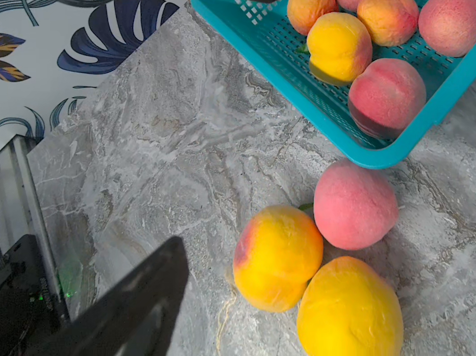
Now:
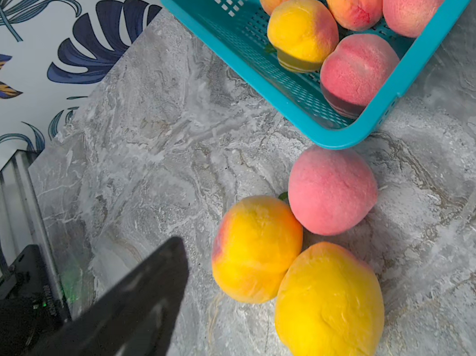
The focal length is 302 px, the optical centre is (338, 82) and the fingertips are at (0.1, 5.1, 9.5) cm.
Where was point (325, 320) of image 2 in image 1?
[353, 333]
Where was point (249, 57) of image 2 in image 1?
[278, 65]
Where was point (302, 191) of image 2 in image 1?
[331, 205]
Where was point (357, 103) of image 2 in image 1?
[385, 125]
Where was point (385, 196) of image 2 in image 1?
[402, 215]
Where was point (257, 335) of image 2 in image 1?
[268, 344]
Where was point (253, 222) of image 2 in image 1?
[281, 231]
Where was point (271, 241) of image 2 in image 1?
[297, 251]
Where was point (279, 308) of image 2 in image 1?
[304, 318]
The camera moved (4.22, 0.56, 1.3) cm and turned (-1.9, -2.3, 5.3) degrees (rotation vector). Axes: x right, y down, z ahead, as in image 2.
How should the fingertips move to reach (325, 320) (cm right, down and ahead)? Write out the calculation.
Same point in image 1: (353, 333)
Lens distortion: small
Without the rotation = (353, 333) rotated by (1.9, 2.3, -5.3) degrees = (387, 315)
Parallax in x = 387 - 325 = 62 px
Pixels from centre = 387 - 338 = 49 px
Depth = (focal length * move right - pixels from centre * move ahead) / parallax = (302 * 4.22 - 49 * 1.3) / 62 = (1274.44 - 63.7) / 62 = 1210.74 / 62 = 19.5 cm
Right of the camera ~ -0.8 cm
Down from the camera ~ 14.4 cm
Offset = (right, down, depth) - fingertips = (-0.8, 14.4, 19.5) - (0.1, 5.1, 9.5) = (-0.9, 9.3, 10.0) cm
Between the fingers? no
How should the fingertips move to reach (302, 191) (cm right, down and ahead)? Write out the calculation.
Same point in image 1: (331, 205)
Lens distortion: small
Without the rotation = (331, 205) rotated by (1.9, 2.3, -5.3) degrees = (354, 193)
Parallax in x = 354 - 302 = 52 px
Pixels from centre = 354 - 338 = 16 px
Depth = (focal length * move right - pixels from centre * move ahead) / parallax = (302 * 4.22 - 16 * 1.3) / 52 = (1274.44 - 20.8) / 52 = 1253.64 / 52 = 24.1 cm
Right of the camera ~ -2.8 cm
Down from the camera ~ 8.1 cm
Offset = (right, down, depth) - fingertips = (-2.8, 8.1, 24.1) - (0.1, 5.1, 9.5) = (-2.9, 3.0, 14.6) cm
Between the fingers? no
